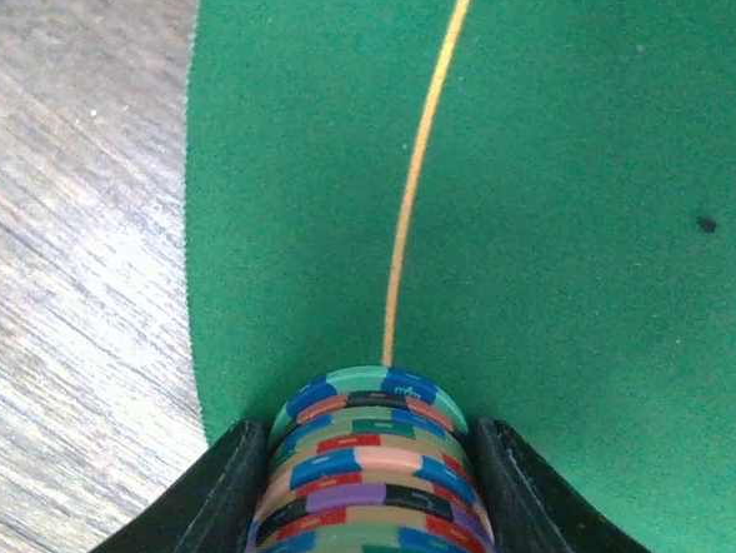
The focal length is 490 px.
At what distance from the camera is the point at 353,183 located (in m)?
0.079

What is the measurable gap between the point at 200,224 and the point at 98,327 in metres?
0.030

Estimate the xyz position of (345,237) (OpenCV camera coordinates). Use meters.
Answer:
(-0.004, -0.007, 0.082)

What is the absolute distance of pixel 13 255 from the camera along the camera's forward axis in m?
0.084

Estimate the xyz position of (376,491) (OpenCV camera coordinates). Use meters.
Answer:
(0.001, 0.031, 0.070)

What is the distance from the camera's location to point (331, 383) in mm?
88

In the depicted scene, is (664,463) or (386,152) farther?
(664,463)

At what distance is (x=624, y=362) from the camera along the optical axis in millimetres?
91

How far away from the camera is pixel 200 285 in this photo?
3.32 inches

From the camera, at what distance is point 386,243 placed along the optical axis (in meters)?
0.082

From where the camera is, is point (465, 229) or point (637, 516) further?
point (637, 516)

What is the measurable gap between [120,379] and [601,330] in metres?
0.091

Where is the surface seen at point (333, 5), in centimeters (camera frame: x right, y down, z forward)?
(-0.5, -3.9, 7.0)

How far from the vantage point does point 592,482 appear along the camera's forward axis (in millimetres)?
100

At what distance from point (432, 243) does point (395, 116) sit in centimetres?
2.1

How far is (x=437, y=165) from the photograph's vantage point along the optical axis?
78 mm

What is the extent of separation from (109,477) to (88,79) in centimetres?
7.8

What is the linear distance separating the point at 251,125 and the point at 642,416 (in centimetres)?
9.0

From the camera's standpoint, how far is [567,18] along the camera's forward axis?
0.232 feet

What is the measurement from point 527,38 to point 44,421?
0.112 meters
